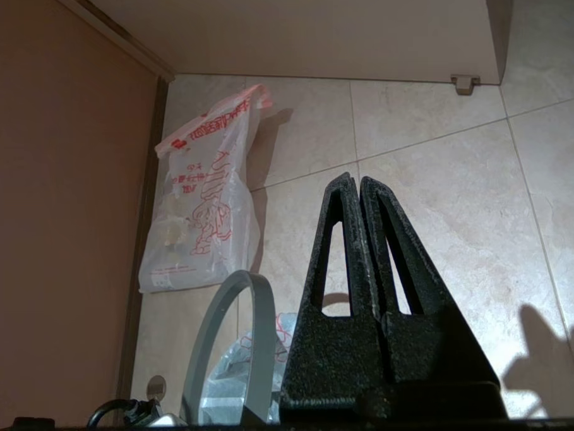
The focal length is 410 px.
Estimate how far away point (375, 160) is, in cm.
83.1
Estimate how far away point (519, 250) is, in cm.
65.6
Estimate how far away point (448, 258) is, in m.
0.708
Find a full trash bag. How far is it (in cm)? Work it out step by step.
Pixel: (200, 228)
Endpoints: (195, 288), (219, 101)
Size in pixels = sqrt((219 - 195)^2 + (288 - 101)^2) = 189 px
Actual size: about 42.7 cm
Distance from the camera = focal length * actual size / size in pixels = 410 * 42.7 / 189 = 92.6 cm
